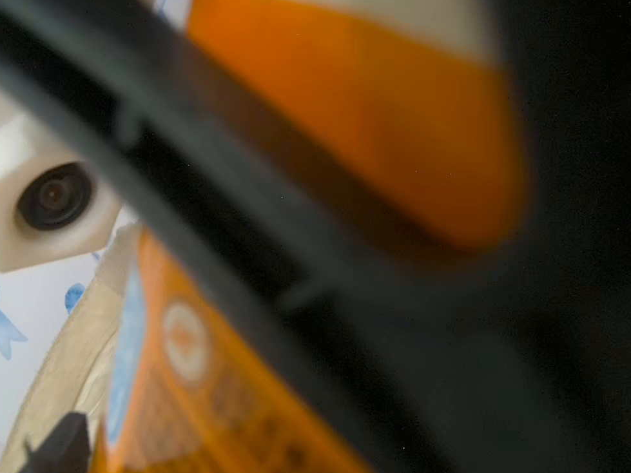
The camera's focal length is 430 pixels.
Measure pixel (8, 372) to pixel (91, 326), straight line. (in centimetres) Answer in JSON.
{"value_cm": 30.4}
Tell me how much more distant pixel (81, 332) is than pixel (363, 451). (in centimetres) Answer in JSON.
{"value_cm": 19.7}
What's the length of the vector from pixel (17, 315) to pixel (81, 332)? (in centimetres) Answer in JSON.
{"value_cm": 32.1}
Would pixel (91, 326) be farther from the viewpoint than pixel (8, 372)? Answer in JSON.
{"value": false}
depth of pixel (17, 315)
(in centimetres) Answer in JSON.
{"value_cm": 47.0}
